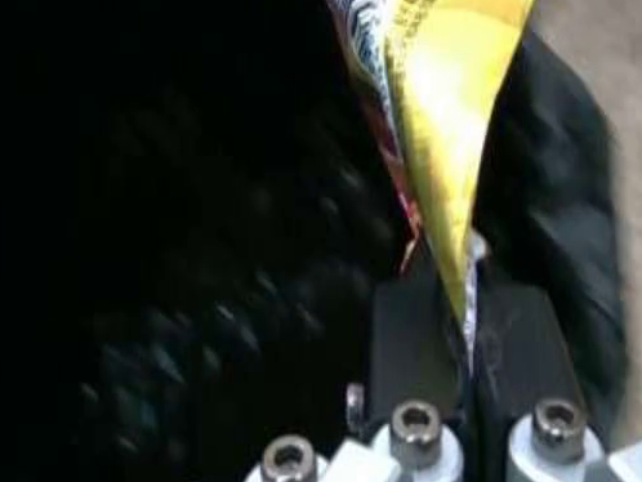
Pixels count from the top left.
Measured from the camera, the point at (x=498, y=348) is 0.103 m away.
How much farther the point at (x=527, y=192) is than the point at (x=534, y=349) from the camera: 0.072 m.
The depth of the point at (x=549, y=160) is 0.171 m.
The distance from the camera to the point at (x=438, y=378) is 0.101 m.
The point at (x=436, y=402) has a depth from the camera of 0.095 m.
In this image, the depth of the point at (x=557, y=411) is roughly 0.088 m.
